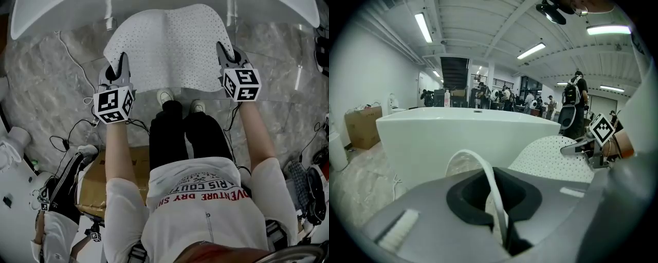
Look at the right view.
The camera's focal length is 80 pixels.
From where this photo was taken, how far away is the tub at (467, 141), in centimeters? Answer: It's 40.4 cm away.
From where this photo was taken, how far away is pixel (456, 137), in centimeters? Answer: It's 37.5 cm away.
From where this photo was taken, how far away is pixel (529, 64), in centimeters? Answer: It's 281.2 cm away.
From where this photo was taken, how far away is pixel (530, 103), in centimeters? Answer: It's 319.4 cm away.
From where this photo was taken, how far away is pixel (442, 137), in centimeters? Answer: It's 35.2 cm away.
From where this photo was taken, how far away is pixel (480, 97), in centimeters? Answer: It's 271.3 cm away.
